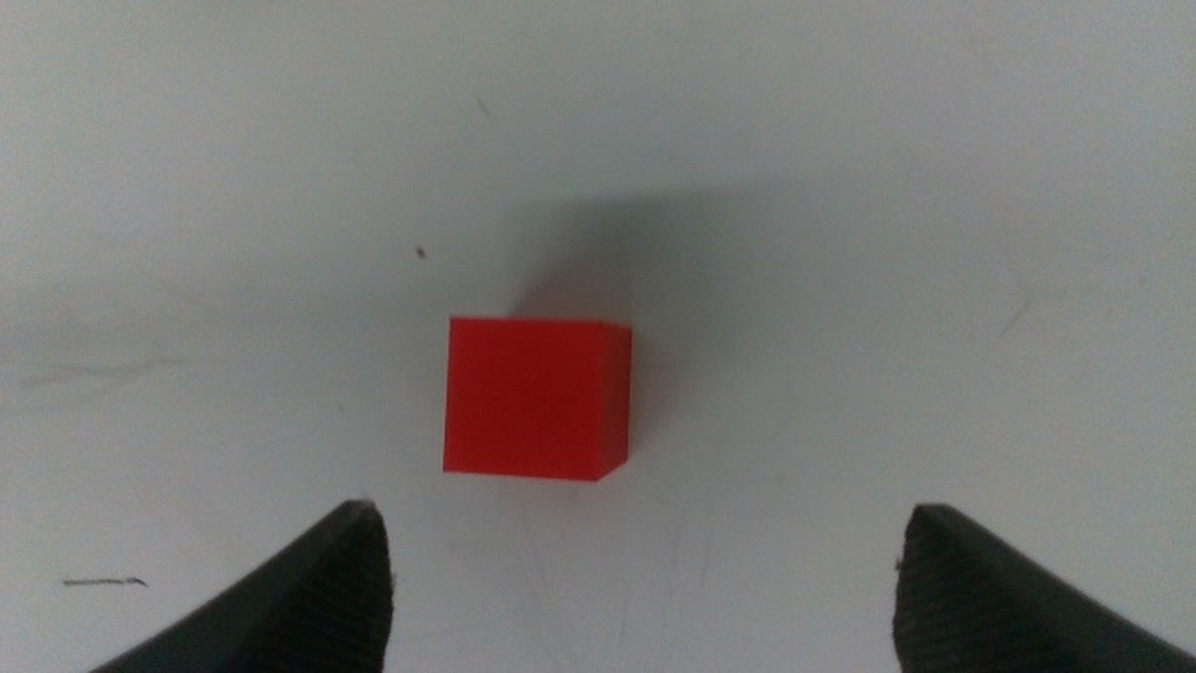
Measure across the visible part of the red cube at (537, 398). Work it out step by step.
Physical span ≈ 4.4 cm
Edges: (534, 475), (542, 320)
Apparent span = sqrt((542 - 534)^2 + (475 - 320)^2) = 155 px
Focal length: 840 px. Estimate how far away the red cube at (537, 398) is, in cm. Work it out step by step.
Distance = focal length * physical span / apparent span = 840 * 4.4 / 155 = 23.8 cm
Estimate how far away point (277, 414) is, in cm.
33.2
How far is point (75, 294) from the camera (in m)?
0.35
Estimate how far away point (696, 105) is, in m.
0.30
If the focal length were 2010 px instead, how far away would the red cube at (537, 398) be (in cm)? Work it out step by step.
Distance = focal length * physical span / apparent span = 2010 * 4.4 / 155 = 57.1 cm
